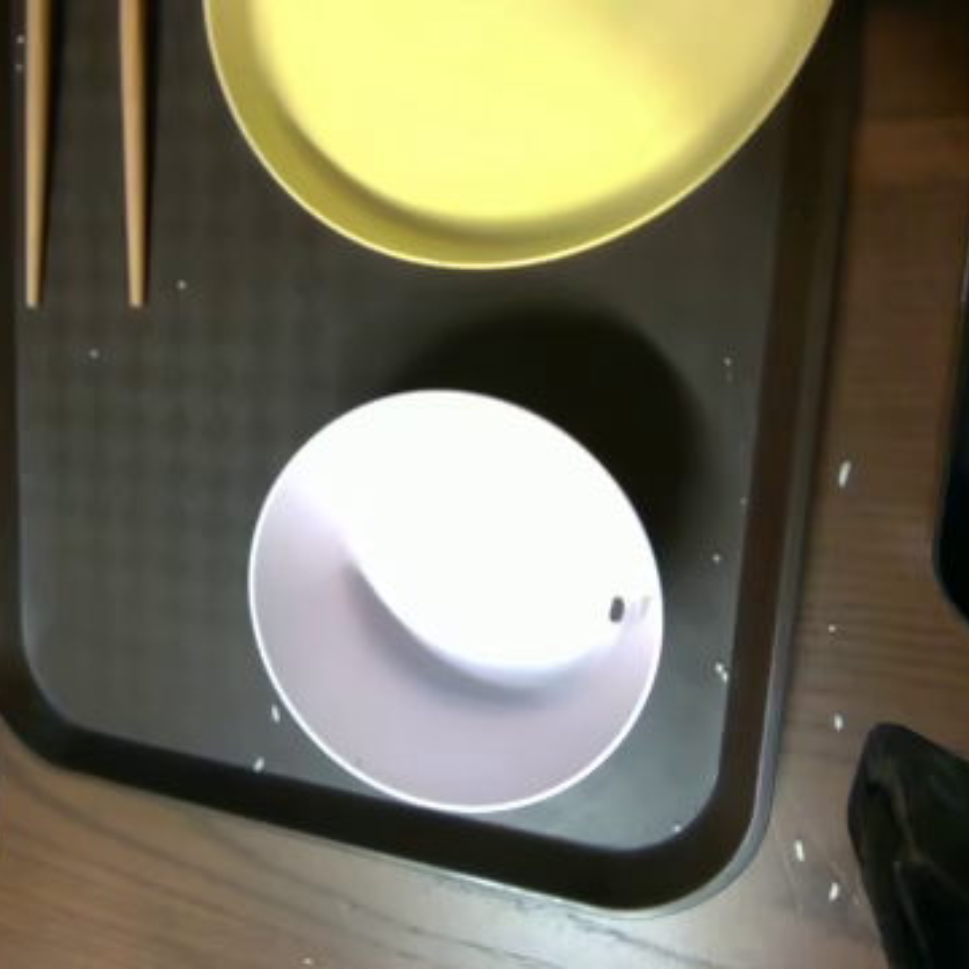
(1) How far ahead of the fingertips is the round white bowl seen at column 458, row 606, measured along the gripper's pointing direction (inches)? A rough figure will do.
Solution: approx. 7 inches
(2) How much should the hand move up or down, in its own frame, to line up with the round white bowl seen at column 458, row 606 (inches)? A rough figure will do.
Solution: 3 inches down
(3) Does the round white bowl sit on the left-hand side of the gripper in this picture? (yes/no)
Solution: no
